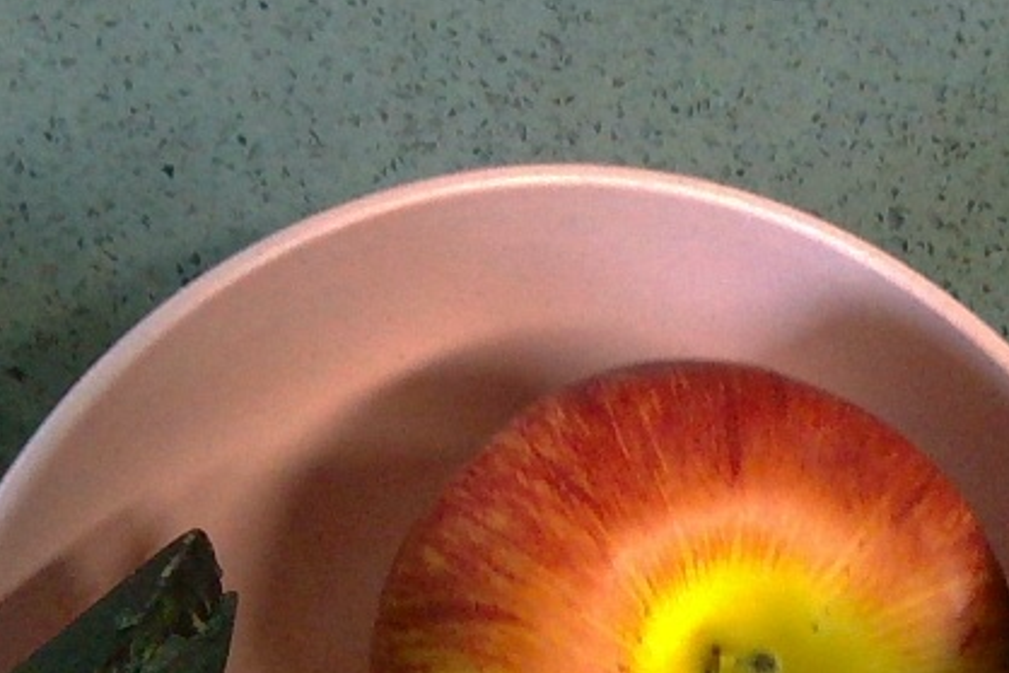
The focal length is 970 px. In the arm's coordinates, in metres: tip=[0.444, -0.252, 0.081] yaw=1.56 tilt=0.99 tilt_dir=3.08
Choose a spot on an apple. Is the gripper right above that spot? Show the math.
Apple: at (703, 666)
Spot straight below the gripper: (605, 544)
Error right in the picture ≈ 0.007 m
Error up in the picture ≈ -0.014 m
Picture right, in the arm's axes = (cos(yaw), sin(yaw)) = (cos(1.56), sin(1.56)) = (0.011, 1.000)
Picture up, in the arm's axes = (-sin(yaw), cos(yaw)) = (-1.000, 0.011)
Move = error right × picture right + error up × picture up = 0.007 × (0.011, 1.000) + (-0.014) × (-1.000, 0.011) = (0.014, 0.007) m
Goal = tip + move = (0.444, -0.252) + (0.014, 0.007) = (0.458, -0.245) m
Distance to move = √(0.014² + 0.007²) = 0.016 m
Lined up (within 0.02 m)? 0.016 < 0.02, so yes
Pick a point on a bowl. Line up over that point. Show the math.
Bowl: at (476, 305)
Spot straight below the gripper: (605, 544)
Error right in the picture ≈ -0.013 m
Error up in the picture ≈ 0.035 m
Picture right, in the arm's axes = (cos(yaw), sin(yaw)) = (cos(1.56), sin(1.56)) = (0.011, 1.000)
Picture up, in the arm's axes = (-sin(yaw), cos(yaw)) = (-1.000, 0.011)
Move = error right × picture right + error up × picture up = -0.013 × (0.011, 1.000) + 0.035 × (-1.000, 0.011) = (-0.035, -0.013) m
Goal = tip + move = (0.444, -0.252) + (-0.035, -0.013) = (0.409, -0.265) m
Distance to move = √((-0.035)² + (-0.013)²) = 0.037 m
Lined up before moving (within 0.02 m)? 0.037 ≥ 0.02, so no
